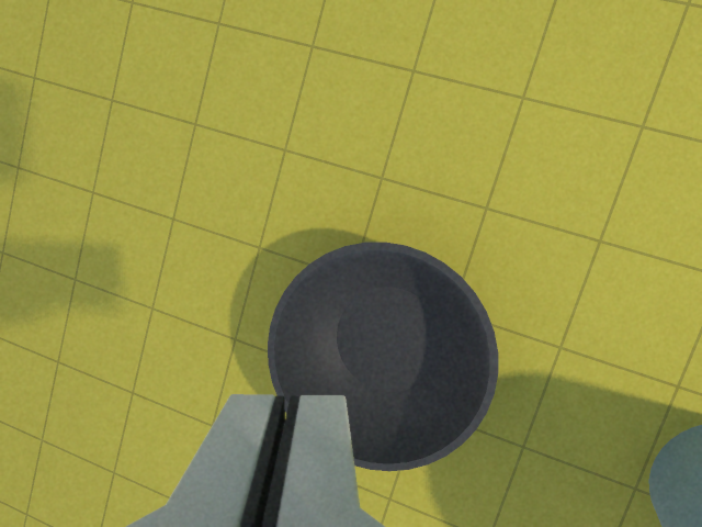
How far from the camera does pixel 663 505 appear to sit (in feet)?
0.605

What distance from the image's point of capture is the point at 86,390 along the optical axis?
0.863 ft

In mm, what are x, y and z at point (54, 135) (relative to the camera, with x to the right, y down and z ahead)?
(-153, -66, 253)

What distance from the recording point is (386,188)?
0.218 m

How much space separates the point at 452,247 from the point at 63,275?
202 millimetres

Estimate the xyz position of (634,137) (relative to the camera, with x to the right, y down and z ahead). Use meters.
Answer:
(0.113, -0.050, 0.195)

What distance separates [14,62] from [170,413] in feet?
0.652

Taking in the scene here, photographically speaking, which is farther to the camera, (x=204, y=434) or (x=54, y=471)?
(x=54, y=471)

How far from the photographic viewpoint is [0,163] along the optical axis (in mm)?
262

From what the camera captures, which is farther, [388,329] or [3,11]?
[3,11]

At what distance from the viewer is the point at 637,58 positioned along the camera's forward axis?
192mm

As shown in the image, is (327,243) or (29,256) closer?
(327,243)

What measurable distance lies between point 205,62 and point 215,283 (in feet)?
0.345

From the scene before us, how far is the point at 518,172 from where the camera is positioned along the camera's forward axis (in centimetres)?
20.6

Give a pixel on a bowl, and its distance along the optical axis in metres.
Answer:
(387, 350), 0.221 metres

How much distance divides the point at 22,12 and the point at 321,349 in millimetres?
229

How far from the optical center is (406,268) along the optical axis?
0.206m

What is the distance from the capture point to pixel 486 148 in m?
0.208
